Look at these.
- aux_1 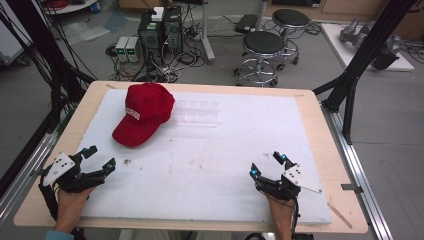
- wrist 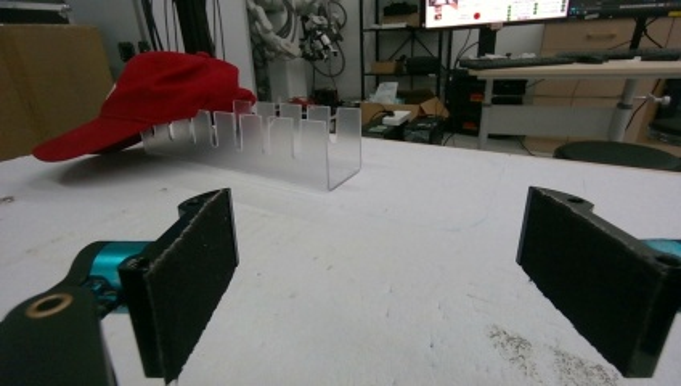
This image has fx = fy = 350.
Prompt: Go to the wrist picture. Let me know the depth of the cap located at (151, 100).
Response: about 14.4 in

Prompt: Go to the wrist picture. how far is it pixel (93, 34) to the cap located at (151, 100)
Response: about 69.0 in

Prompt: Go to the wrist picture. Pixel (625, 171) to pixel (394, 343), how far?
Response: about 13.1 in

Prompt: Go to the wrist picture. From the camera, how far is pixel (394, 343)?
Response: about 6.5 in

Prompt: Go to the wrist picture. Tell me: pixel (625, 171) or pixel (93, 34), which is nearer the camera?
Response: pixel (625, 171)

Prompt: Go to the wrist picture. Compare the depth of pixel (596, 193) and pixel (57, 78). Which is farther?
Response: pixel (57, 78)

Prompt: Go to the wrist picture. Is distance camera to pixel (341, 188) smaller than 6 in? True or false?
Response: false

